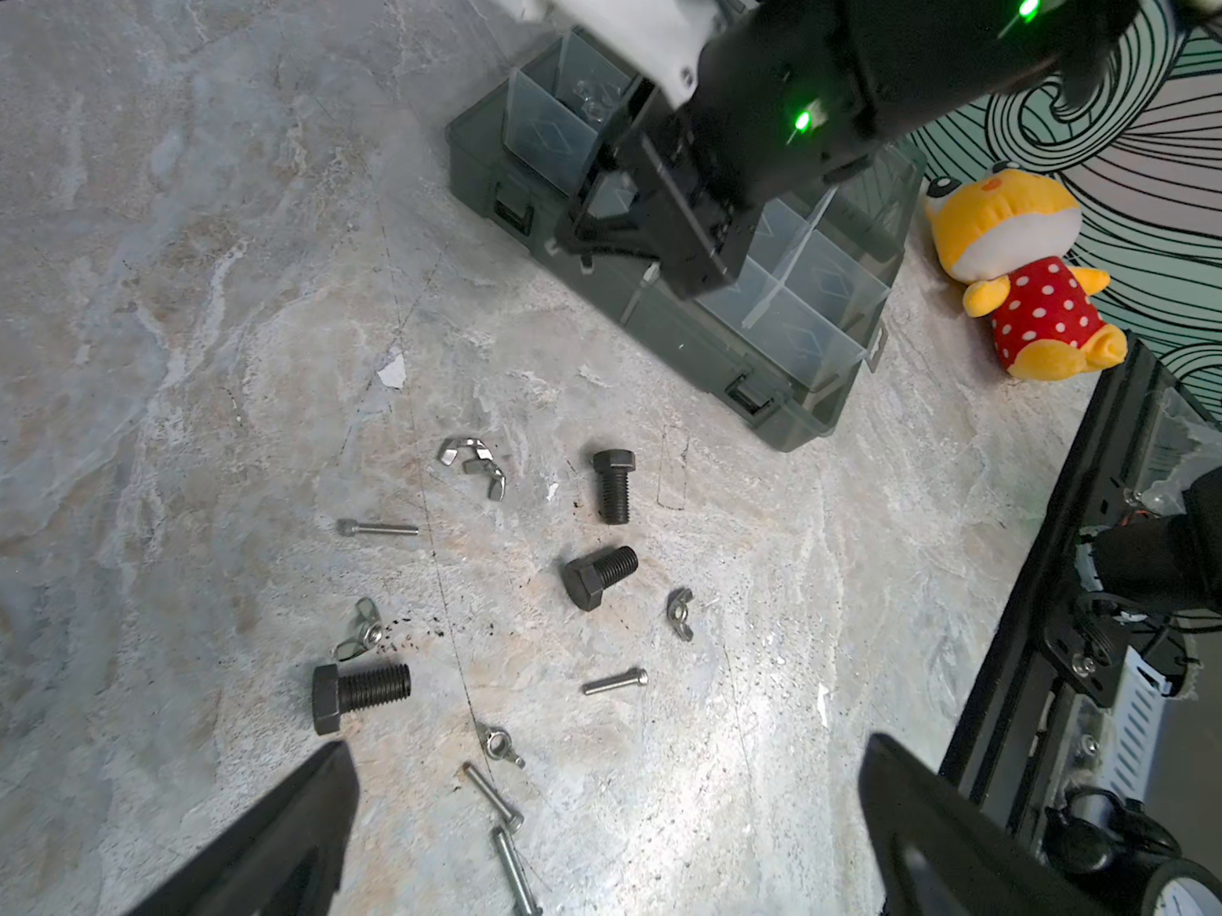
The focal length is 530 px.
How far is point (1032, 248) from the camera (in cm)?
44.7
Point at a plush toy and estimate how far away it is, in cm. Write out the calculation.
Pixel: (1006, 222)
Edge pixels: (986, 178), (1070, 376)
Apparent size = √((1070 − 986)² + (376 − 178)²) = 215 px
Physical size ≈ 17.3 cm
Depth = focal length × physical size / apparent size = 530 × 17.3 / 215 = 42.6 cm
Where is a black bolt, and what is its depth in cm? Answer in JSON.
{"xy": [342, 692], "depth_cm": 23.5}
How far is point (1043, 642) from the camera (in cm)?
37.9
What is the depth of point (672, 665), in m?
0.30
